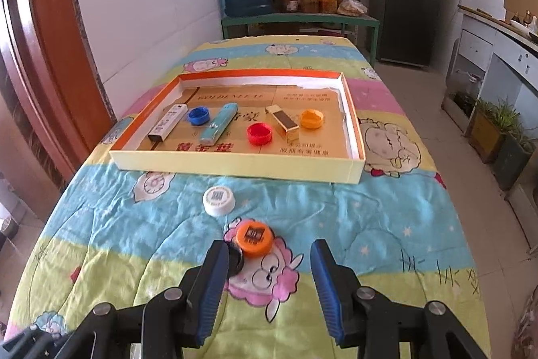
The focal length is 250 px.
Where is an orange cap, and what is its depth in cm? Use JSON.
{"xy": [254, 238], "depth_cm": 19.6}
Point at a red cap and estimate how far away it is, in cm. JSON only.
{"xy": [259, 133], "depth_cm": 30.8}
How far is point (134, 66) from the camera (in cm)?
42.0
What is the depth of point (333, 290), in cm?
8.1
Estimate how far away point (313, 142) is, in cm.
29.4
